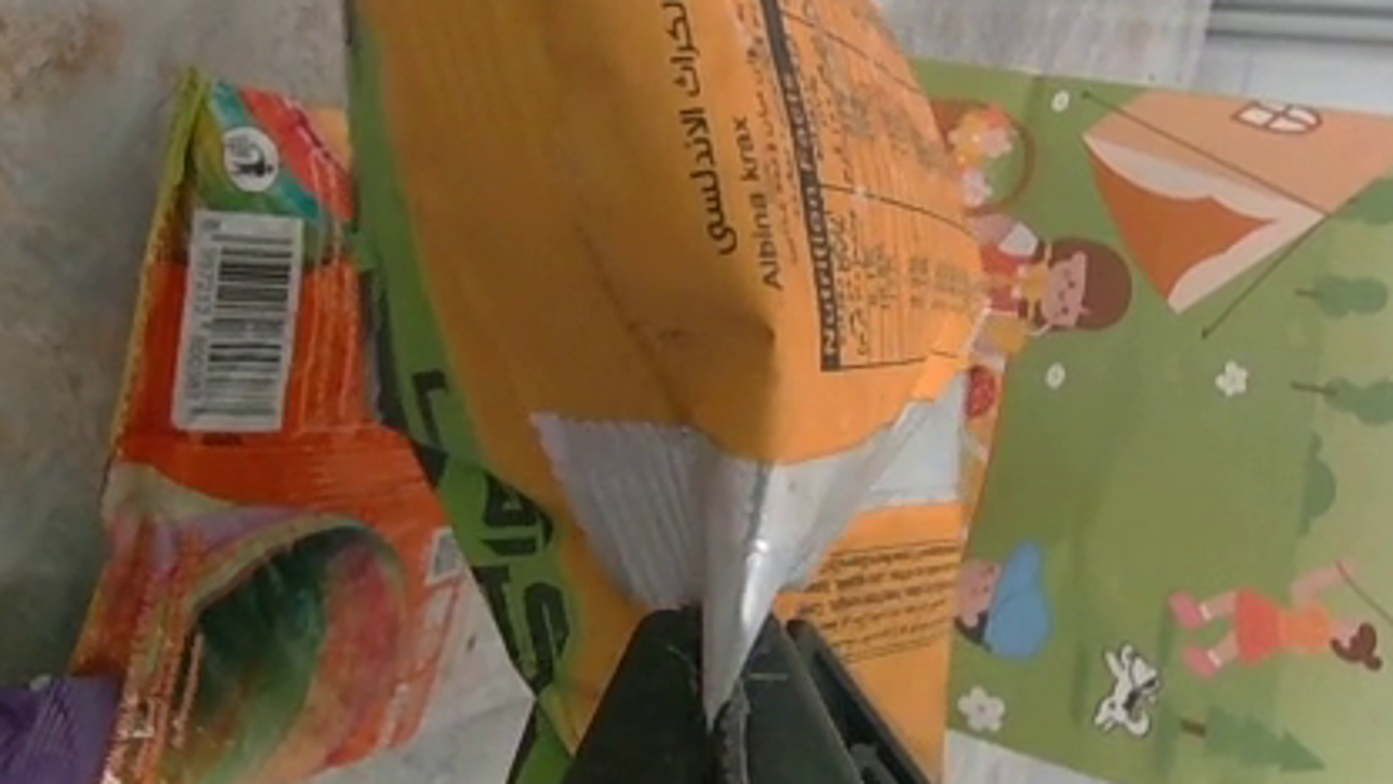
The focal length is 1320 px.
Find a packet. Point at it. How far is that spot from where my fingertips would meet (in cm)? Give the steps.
Where the fingertips would meet: at (707, 676), depth ≈ 9.6 cm
Packet: at (286, 618), depth ≈ 22.8 cm
Ahead = object depth - fingertip depth = 22.8 - 9.6 = 13.2 cm
Right of the fingertips ≈ -7.2 cm
Down from the fingertips ≈ 3.6 cm
Straight-line distance = sqrt(ahead^2 + right^2 + down^2) = sqrt(13.2^2 + (-7.2)^2 + 3.6^2) = 15.5 cm
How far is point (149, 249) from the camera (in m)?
0.204
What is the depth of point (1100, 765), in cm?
36.9
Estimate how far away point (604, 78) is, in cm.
9.0
